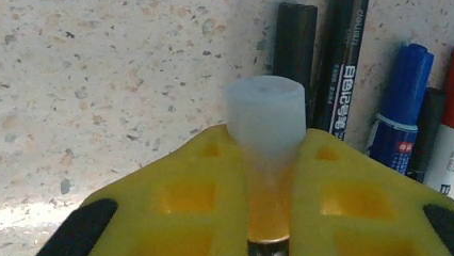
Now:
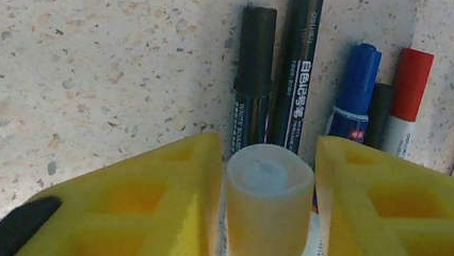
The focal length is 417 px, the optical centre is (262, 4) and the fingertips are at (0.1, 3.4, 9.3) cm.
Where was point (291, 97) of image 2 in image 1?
[332, 106]
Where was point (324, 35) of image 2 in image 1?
[368, 35]
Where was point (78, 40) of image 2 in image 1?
[92, 43]
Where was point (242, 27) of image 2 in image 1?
[277, 26]
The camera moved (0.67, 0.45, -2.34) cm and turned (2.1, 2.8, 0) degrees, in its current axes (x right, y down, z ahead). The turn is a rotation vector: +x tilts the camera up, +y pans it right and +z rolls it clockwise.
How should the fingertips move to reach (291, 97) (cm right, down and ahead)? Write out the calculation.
Same point in image 1: (332, 106)
Lens distortion: small
Without the rotation = (332, 106) rotated by (-2.1, -2.8, 0) degrees = (312, 122)
Parallax in y = 122 - 97 = 25 px
Pixels from centre = 122 - 4 = 118 px
Depth = (focal length * move down - pixels from centre * move ahead) / parallax = (417 * 0.45 - 118 * (-2.34)) / 25 = (187.65 - (-276.12)) / 25 = 463.77 / 25 = 18.6 cm
Right of the camera = (x - centre x) * depth / focal length = (291 - 262) * 18.6 / 417 = 1.3 cm
Down from the camera = (y - centre y) * depth / focal length = (97 - 4) * 18.6 / 417 = 4.1 cm
Offset = (right, down, depth) - fingertips = (1.3, 4.1, 18.6) - (0.1, 3.4, 9.3) = (1.2, 0.7, 9.3) cm
Would the fingertips close on that exact spot? no
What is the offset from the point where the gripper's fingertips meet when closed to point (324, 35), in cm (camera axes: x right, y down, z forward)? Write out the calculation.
Same point in image 1: (368, 35)
Lens distortion: small
Without the rotation = (368, 35) rotated by (-2.1, -2.8, 0) degrees = (347, 50)
Parallax in x = 347 - 324 = 23 px
Pixels from centre = 347 - 262 = 85 px
Depth = (focal length * move right - pixels from centre * move ahead) / parallax = (417 * 0.67 - 85 * (-2.34)) / 23 = (279.39 - (-198.9)) / 23 = 478.29 / 23 = 20.8 cm
Right of the camera = (x - centre x) * depth / focal length = (324 - 262) * 20.8 / 417 = 3.1 cm
Down from the camera = (y - centre y) * depth / focal length = (35 - 4) * 20.8 / 417 = 1.5 cm
Offset = (right, down, depth) - fingertips = (3.1, 1.5, 20.8) - (0.1, 3.4, 9.3) = (3.0, -1.9, 11.5) cm
Would the fingertips close on that exact spot? no
